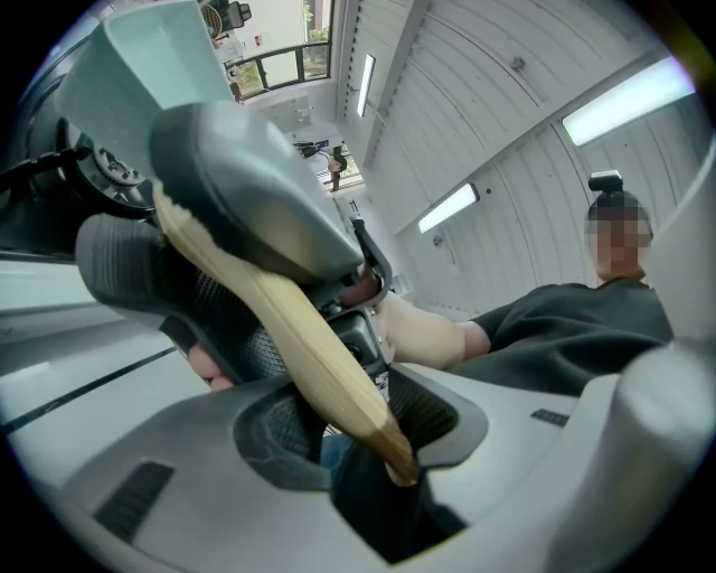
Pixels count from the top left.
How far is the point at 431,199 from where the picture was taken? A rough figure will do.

Roughly 227 centimeters from the viewpoint.

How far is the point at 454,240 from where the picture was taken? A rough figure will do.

Roughly 222 centimeters from the viewpoint.

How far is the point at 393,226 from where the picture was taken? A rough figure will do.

Roughly 360 centimeters from the viewpoint.

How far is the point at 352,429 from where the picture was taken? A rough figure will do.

Roughly 6 centimeters from the viewpoint.

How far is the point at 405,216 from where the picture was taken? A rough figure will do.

Roughly 305 centimeters from the viewpoint.

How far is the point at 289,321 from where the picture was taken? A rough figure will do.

Roughly 6 centimeters from the viewpoint.

